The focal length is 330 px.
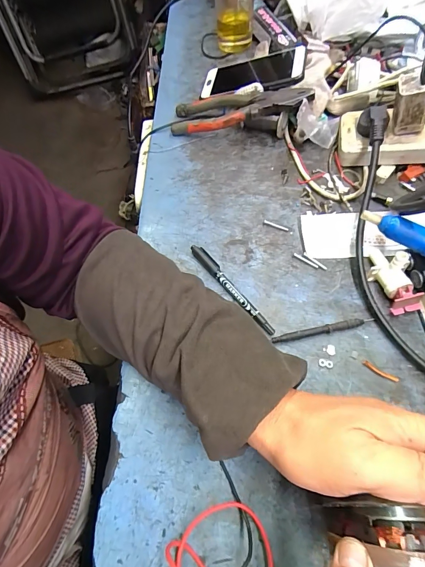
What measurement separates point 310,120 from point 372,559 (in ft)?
1.417

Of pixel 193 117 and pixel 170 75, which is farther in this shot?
pixel 170 75

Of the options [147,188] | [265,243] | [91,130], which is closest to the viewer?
[265,243]

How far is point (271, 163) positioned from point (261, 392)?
34.8 cm

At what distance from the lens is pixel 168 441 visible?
0.302 meters

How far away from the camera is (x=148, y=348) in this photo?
0.273 meters

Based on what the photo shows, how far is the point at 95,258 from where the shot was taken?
300mm

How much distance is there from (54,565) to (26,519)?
0.177 metres

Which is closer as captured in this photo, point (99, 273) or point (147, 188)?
point (99, 273)

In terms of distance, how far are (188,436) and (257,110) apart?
1.365ft

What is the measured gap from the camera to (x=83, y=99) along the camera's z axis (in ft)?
5.725

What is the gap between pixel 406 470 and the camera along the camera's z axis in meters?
0.182

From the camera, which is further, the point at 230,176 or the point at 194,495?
the point at 230,176

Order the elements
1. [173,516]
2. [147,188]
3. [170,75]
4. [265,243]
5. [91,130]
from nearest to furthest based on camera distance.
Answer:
[173,516]
[265,243]
[147,188]
[170,75]
[91,130]

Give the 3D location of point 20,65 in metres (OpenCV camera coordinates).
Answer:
(-0.965, -1.091, 1.624)

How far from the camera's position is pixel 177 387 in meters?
0.265

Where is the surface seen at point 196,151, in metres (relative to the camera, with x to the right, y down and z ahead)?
(-0.024, -0.190, 0.477)

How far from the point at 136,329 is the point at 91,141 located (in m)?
1.796

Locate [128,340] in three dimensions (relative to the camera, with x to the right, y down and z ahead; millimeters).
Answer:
(-73, 49, 278)

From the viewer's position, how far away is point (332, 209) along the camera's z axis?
42.5 centimetres

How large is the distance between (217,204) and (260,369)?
0.261 m

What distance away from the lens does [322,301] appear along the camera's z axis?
37.0 cm

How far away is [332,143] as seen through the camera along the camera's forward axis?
466 mm
